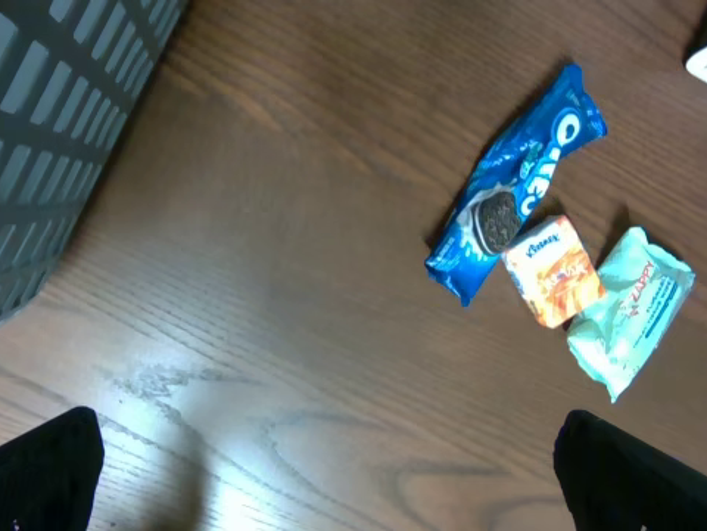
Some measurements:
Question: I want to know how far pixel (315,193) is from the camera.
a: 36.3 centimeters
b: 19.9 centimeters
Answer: a

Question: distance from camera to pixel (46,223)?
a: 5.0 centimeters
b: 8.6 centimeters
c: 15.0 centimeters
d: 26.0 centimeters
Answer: d

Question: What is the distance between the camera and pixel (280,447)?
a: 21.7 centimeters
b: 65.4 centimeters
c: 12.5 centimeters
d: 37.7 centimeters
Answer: d

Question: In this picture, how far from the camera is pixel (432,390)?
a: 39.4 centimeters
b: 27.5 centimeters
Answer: a

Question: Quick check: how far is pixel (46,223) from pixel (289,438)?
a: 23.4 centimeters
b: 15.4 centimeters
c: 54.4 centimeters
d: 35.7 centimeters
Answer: a

